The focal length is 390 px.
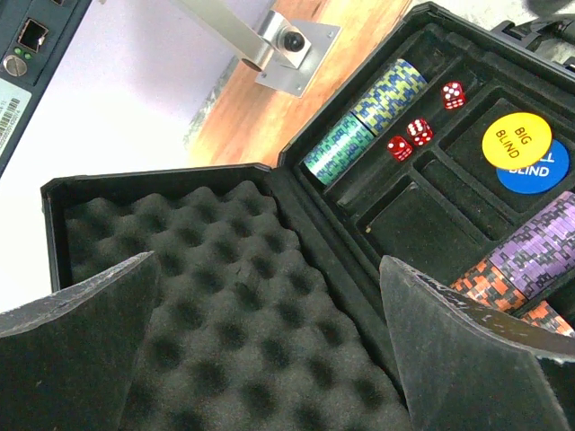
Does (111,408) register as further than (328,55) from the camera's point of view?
No

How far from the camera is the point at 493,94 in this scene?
32.9 cm

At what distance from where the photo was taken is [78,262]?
28.4cm

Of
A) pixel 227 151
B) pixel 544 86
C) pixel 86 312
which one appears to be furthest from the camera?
pixel 227 151

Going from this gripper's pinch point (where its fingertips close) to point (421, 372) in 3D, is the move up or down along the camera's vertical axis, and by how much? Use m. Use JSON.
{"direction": "down", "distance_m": 0.024}

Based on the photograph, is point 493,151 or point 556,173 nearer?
point 556,173

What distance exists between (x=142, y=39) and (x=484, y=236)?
506 mm

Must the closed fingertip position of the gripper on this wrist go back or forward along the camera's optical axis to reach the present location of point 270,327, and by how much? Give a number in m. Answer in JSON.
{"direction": "forward", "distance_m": 0.138}

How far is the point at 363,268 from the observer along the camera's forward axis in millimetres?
329

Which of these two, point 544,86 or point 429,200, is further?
point 429,200

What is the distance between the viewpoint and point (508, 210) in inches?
11.77

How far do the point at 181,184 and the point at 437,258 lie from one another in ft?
0.804

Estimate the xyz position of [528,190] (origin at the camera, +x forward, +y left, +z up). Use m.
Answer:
(0.298, -0.186, 0.019)

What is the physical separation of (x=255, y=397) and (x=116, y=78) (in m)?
0.492

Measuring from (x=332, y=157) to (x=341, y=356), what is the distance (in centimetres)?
19.2

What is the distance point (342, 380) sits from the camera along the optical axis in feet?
0.889

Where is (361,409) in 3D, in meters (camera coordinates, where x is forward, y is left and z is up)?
(0.255, -0.049, -0.129)

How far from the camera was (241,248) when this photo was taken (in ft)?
1.129

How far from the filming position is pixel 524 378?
0.200ft

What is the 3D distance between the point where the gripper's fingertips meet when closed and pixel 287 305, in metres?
0.168

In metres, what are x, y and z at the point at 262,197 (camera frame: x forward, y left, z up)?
(0.401, 0.026, 0.019)

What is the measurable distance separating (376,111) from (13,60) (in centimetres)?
28.5

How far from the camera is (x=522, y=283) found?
10.06 inches

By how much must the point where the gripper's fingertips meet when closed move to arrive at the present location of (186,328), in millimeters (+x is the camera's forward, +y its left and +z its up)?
(121, 63, -61)

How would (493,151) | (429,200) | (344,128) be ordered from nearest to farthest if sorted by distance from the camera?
1. (493,151)
2. (429,200)
3. (344,128)

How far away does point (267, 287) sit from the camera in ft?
1.041

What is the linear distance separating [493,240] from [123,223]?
0.989 ft
